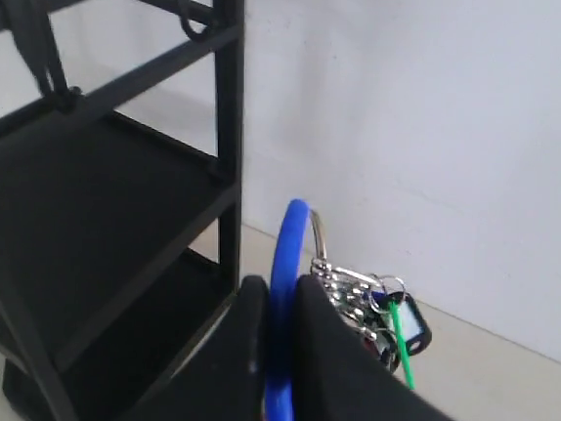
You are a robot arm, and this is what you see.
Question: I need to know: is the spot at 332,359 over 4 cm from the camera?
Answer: yes

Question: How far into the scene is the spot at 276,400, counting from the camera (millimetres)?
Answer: 104 mm

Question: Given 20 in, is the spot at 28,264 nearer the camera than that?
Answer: yes

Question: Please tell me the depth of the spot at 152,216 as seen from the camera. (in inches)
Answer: 15.4 in

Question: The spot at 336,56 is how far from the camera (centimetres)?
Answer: 42.2 cm

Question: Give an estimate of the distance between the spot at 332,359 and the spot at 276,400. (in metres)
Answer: 0.029 m

